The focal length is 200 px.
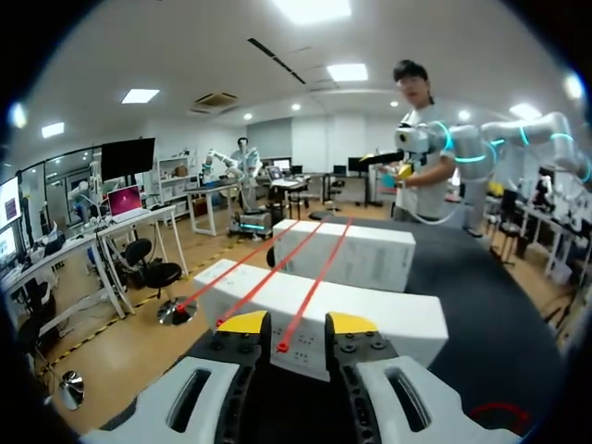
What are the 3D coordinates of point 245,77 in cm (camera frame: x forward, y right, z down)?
(244.5, -91.3, -252.1)

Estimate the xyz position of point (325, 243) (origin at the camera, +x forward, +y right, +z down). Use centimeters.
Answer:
(36.8, 4.6, 2.8)

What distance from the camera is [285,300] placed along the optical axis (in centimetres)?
18.1

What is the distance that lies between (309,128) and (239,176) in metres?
3.136

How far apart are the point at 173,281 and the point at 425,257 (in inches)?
55.69

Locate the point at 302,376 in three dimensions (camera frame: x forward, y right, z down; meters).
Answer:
(0.192, 0.003, 0.183)

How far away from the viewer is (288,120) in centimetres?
497.4

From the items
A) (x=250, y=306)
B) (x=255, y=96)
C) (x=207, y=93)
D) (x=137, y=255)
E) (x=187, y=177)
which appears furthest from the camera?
(x=187, y=177)

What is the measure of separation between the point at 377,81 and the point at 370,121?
173.6 centimetres

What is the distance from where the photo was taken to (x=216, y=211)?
461.8 centimetres

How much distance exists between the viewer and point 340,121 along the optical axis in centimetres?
451.3

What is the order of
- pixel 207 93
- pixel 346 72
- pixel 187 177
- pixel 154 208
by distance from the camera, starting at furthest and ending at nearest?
pixel 187 177, pixel 207 93, pixel 346 72, pixel 154 208

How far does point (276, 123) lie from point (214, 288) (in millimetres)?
5848

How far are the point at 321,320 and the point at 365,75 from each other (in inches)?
139.40

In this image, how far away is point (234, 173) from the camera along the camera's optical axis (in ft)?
8.742

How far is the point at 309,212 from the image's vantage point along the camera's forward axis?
409.1 cm

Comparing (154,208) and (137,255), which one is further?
(154,208)

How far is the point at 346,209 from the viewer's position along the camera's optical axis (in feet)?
14.626

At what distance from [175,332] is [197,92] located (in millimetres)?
3727

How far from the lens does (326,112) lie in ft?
14.750

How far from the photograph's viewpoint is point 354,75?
2397 millimetres

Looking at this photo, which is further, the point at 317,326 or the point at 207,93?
the point at 207,93

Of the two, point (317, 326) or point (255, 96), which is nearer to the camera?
point (317, 326)
